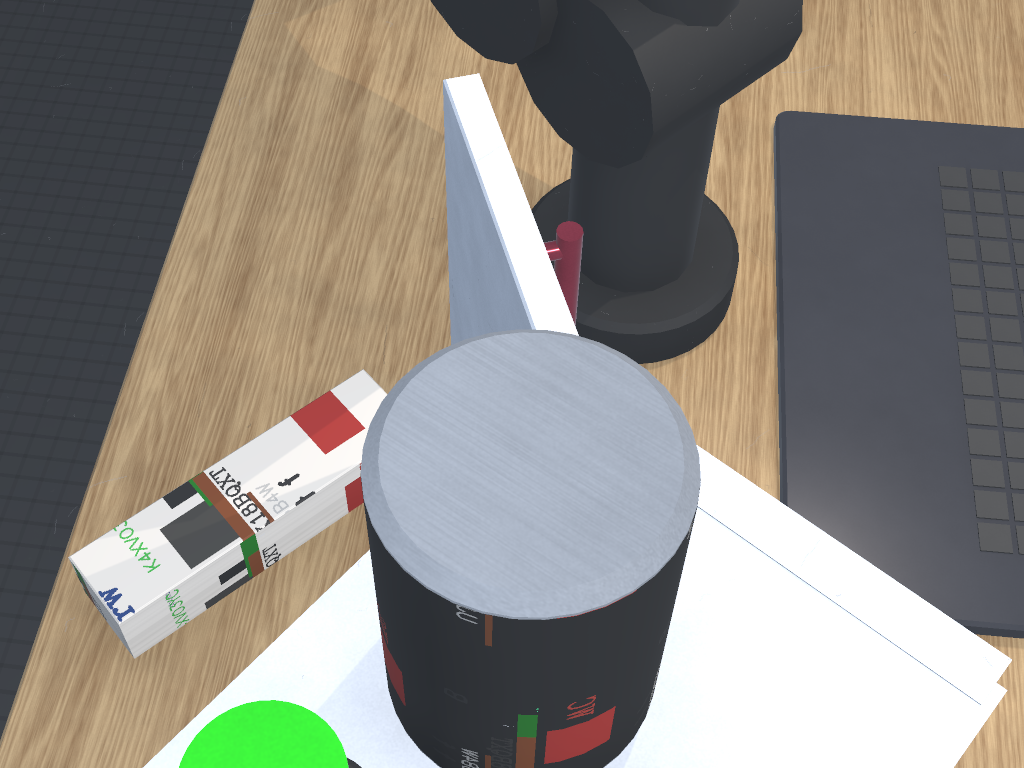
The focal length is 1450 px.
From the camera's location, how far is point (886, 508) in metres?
0.732

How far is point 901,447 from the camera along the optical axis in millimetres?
753

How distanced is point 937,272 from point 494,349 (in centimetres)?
55.4

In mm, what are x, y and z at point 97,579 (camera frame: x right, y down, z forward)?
(-192, 91, 672)

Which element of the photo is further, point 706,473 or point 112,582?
point 112,582

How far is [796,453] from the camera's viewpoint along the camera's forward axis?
2.460 ft

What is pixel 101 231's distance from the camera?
5.619ft

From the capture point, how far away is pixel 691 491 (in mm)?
310

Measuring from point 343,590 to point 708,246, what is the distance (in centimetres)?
43.7

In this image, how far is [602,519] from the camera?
303mm

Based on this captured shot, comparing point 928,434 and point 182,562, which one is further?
point 928,434

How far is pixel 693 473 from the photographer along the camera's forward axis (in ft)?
1.027

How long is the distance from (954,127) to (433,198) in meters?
0.323

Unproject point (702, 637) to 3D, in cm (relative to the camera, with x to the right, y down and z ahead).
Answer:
(5.4, 7.1, 40.9)

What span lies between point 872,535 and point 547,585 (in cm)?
46.3

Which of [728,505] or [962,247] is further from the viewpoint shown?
[962,247]

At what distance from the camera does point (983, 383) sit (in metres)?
0.777

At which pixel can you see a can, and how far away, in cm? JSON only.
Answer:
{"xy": [527, 547], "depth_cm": 29.9}
